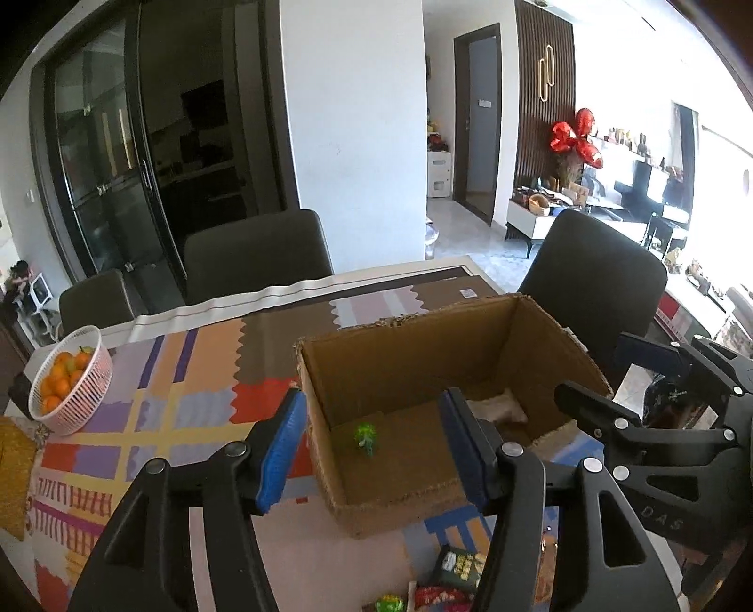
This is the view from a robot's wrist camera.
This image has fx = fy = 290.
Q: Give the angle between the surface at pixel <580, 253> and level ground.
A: 65°
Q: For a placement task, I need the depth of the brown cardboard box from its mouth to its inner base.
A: 14 centimeters
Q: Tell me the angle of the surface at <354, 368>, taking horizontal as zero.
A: 89°
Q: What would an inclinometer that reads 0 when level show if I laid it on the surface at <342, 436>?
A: 6°
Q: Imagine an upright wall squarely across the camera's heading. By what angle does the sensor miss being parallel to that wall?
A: 37°
